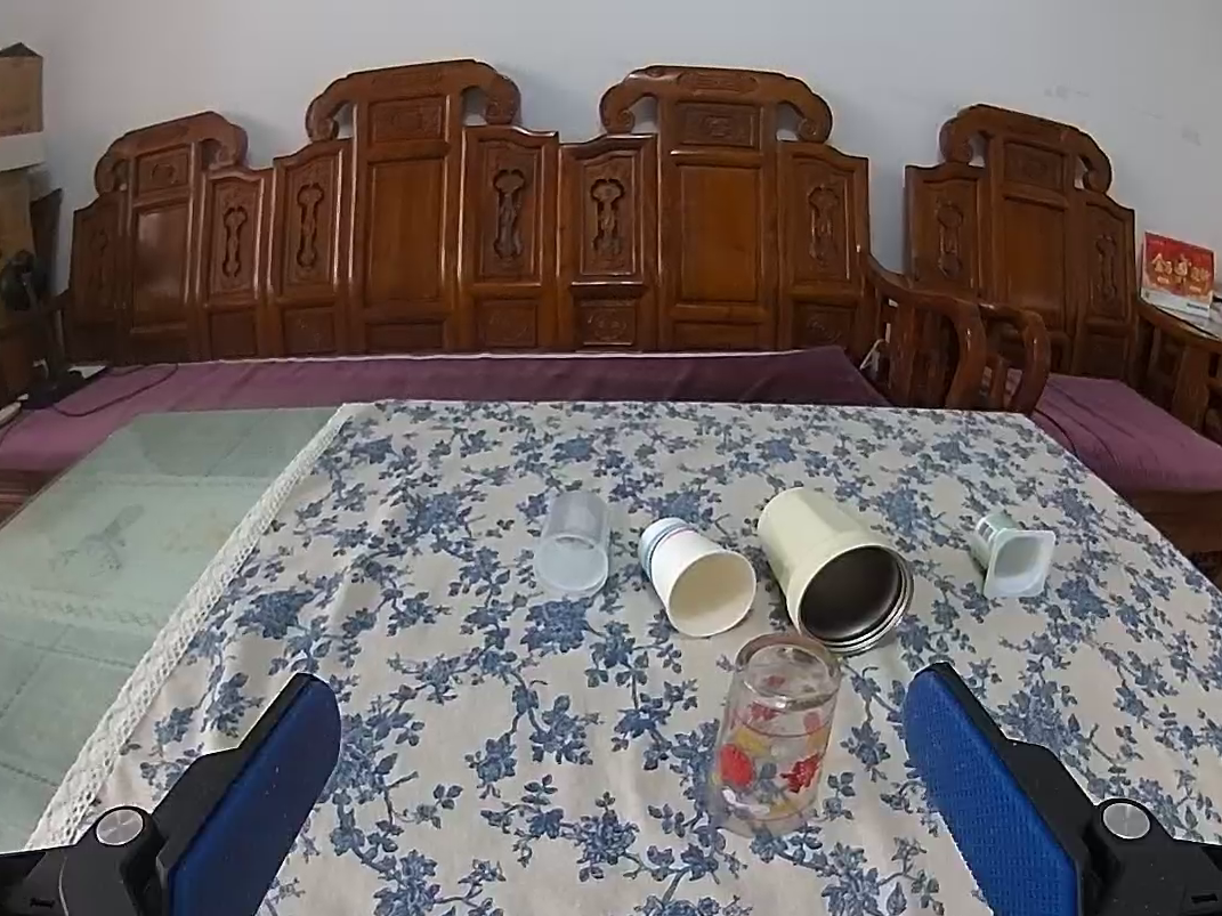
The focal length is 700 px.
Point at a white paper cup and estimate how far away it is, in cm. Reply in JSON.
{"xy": [698, 581], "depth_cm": 49.7}
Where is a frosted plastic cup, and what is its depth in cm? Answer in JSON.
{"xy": [574, 541], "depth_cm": 54.3}
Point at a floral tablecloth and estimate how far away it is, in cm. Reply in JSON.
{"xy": [535, 901], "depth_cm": 31.1}
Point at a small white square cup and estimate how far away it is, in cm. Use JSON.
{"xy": [1012, 558], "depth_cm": 53.7}
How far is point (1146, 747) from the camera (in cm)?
37.1
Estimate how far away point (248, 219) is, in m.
1.471
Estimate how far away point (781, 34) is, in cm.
136.1
